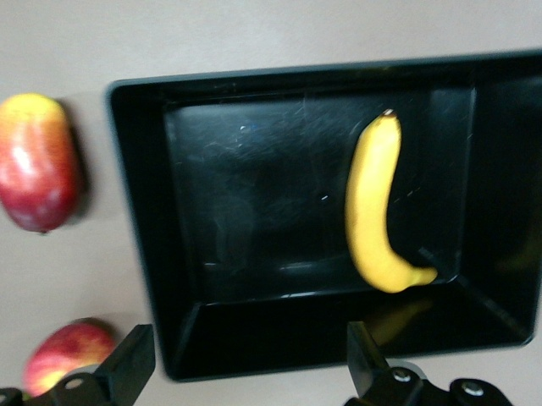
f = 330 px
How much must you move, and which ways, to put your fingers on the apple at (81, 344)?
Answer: left by 7.2 in; down by 3.6 in; forward by 6.1 in
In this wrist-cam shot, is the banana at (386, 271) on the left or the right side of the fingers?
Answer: right
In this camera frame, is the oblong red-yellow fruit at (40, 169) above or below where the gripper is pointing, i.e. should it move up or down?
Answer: up
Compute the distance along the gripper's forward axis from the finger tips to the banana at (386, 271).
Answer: approx. 6.4 in
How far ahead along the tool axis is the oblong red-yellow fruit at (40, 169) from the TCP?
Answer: approx. 4.4 in
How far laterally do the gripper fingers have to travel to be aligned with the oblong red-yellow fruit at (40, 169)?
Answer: left by 7.2 in
